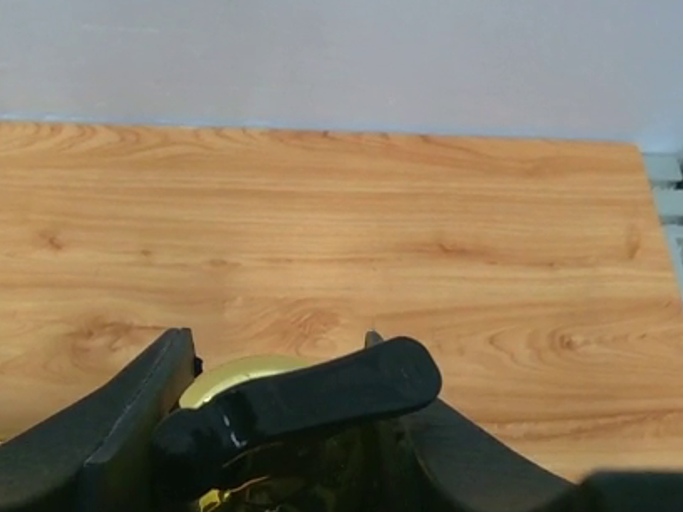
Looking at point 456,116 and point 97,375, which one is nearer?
point 97,375

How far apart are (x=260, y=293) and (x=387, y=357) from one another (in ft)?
1.090

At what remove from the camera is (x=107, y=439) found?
0.088 m

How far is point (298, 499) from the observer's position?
0.107 metres

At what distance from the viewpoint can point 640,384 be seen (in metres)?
0.440

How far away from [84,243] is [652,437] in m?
0.354

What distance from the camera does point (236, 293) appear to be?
0.429 meters

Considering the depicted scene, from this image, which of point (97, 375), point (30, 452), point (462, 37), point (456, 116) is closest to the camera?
point (30, 452)

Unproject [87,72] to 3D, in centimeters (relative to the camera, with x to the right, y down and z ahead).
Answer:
(-15.4, -11.1, 42.7)

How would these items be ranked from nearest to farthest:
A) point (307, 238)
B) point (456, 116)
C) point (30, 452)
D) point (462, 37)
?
point (30, 452), point (462, 37), point (307, 238), point (456, 116)

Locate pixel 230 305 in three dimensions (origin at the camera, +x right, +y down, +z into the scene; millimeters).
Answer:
(-66, 29, 424)

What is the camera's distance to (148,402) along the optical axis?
102 millimetres

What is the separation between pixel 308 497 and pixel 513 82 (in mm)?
400

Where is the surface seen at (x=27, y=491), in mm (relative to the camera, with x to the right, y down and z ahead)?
(-29, 22, 66)

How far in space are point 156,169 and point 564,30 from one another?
26.2 cm

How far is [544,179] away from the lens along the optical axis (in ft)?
1.638

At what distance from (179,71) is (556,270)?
26.7 cm

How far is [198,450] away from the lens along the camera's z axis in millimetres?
94

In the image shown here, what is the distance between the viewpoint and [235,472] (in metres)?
0.102

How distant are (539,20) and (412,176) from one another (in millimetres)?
125

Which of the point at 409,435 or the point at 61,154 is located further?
the point at 61,154

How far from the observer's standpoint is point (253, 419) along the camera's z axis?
3.57 inches
